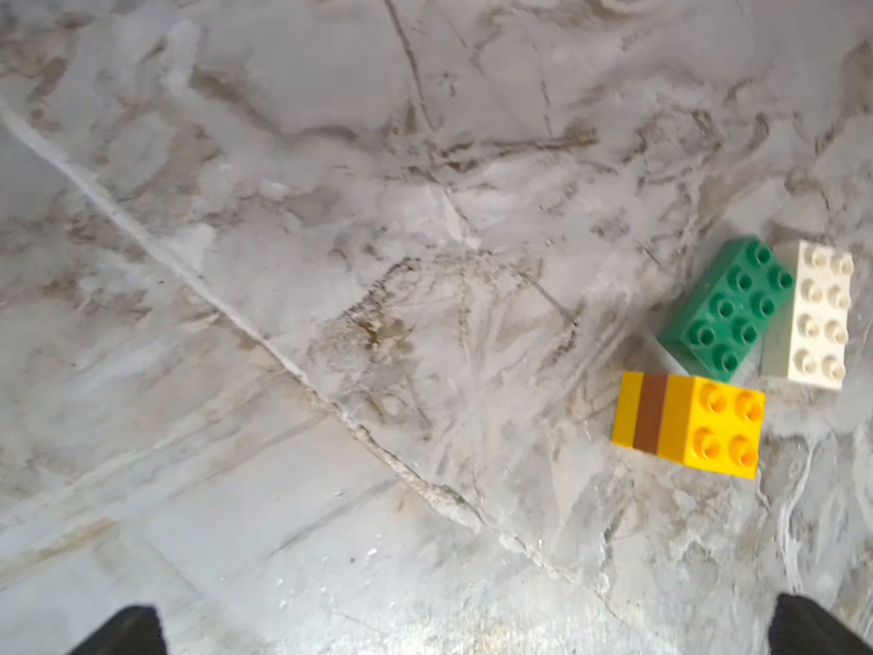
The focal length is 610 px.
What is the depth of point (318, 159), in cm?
26.2
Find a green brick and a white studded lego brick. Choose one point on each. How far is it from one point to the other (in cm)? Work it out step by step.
Green brick: at (742, 291), depth ≈ 28.3 cm
White studded lego brick: at (808, 333), depth ≈ 29.2 cm
Difference across the image ≈ 4.0 cm
Depth difference = 29.2 − 28.3 = 0.9 cm
Straight-line distance = √(difference across the image² + depth difference²) = √(4.0² + 0.9²) = 4.1 cm
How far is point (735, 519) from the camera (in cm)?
29.9
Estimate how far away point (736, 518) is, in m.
0.30
